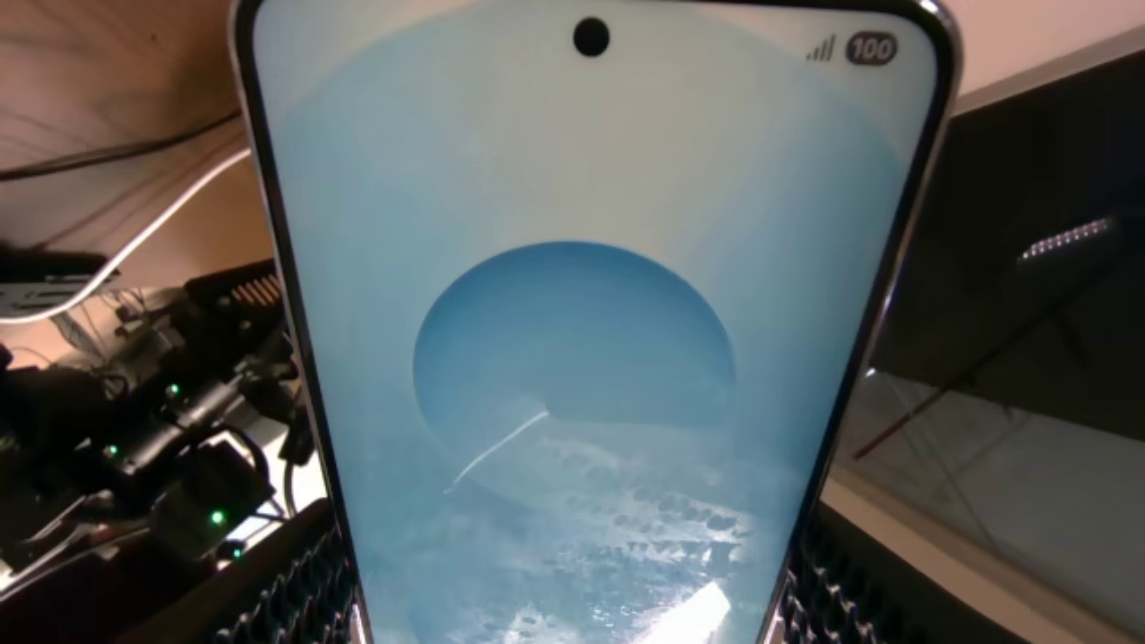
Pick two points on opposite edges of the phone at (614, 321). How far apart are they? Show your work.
True size ≈ 7.1 cm
Edge pixels: (292, 321), (875, 321)
Apparent size = 875 − 292 = 583 px
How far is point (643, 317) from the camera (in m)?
0.07
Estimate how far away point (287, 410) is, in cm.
40.6
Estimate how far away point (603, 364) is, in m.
0.07
